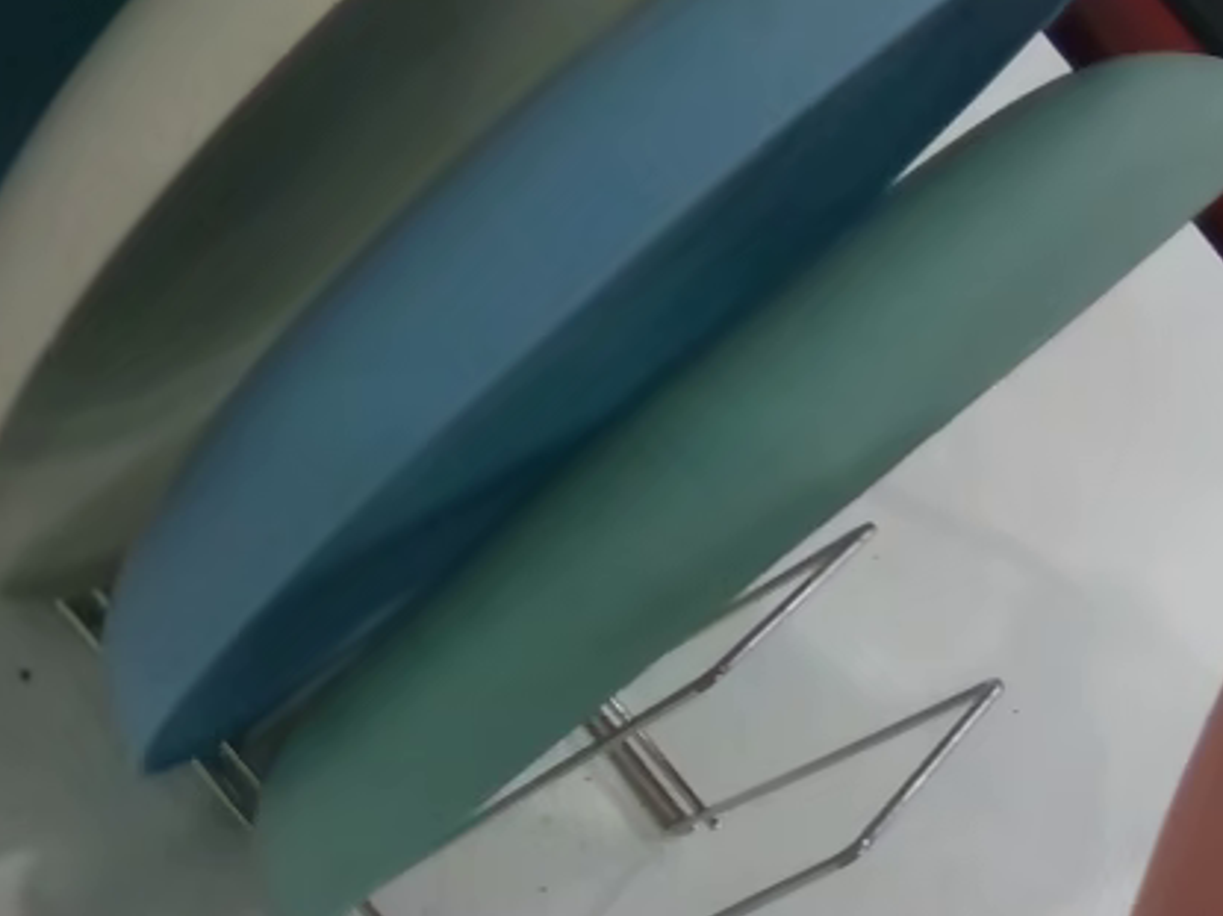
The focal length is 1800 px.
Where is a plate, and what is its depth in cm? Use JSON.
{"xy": [1038, 210], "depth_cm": 19.4}
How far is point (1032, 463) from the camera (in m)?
0.49
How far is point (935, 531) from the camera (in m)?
0.46
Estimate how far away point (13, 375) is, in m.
0.21
